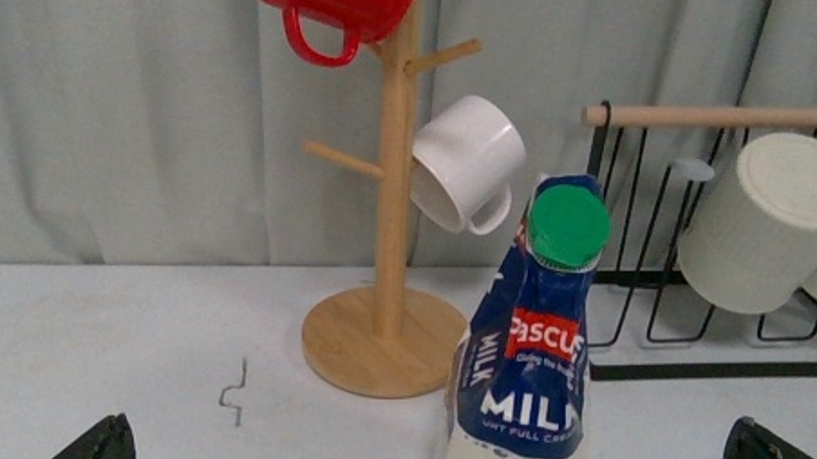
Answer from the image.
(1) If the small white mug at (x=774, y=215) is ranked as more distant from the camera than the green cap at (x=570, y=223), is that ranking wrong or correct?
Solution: correct
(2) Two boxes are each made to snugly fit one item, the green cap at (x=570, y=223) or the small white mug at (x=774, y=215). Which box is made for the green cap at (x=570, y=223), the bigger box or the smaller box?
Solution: the smaller box
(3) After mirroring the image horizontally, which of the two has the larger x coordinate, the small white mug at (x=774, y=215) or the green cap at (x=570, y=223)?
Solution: the green cap
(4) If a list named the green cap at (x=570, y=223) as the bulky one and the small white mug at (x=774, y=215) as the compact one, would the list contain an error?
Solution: yes
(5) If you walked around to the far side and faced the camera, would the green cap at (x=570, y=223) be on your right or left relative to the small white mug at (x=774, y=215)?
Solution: right
